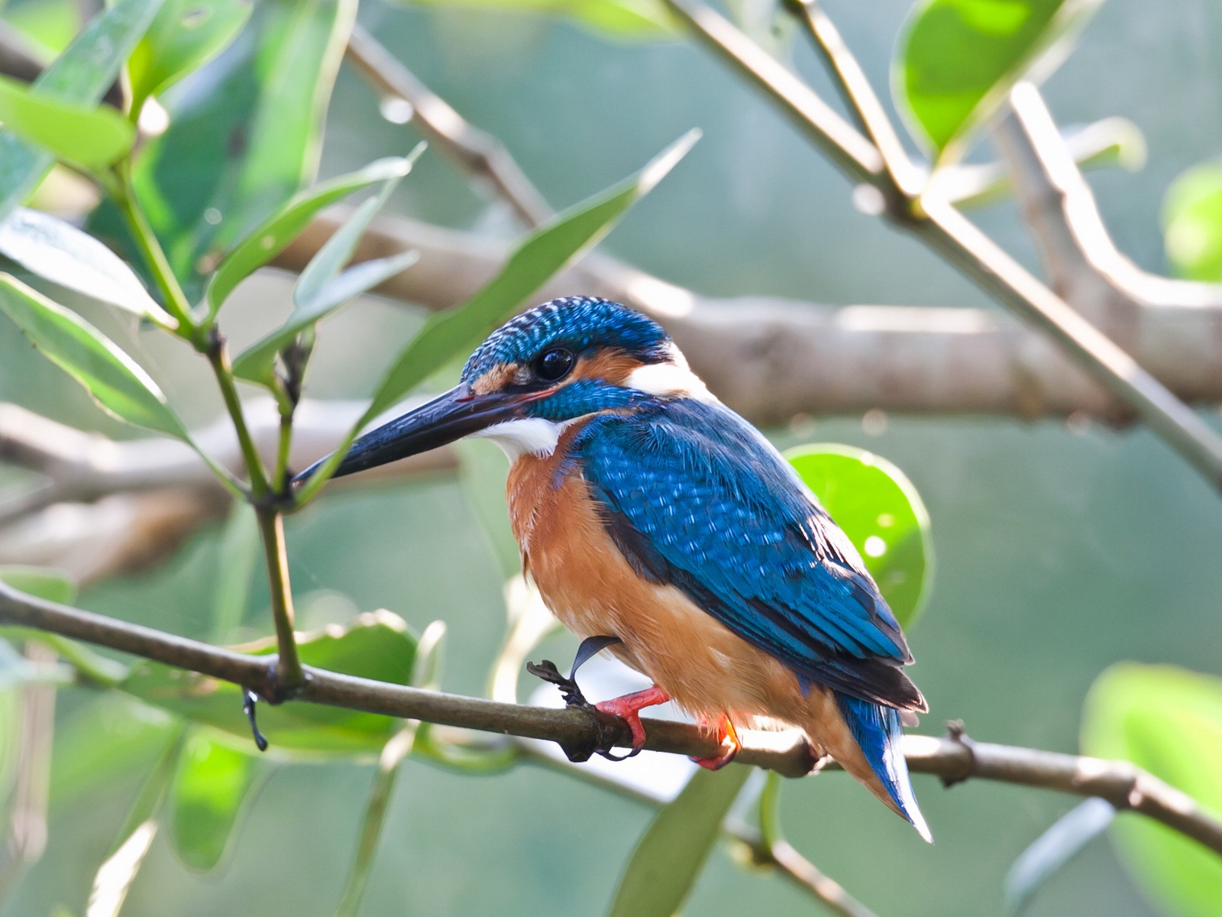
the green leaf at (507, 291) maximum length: 9 cm
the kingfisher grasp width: 5 cm
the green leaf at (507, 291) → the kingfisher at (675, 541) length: 9 cm
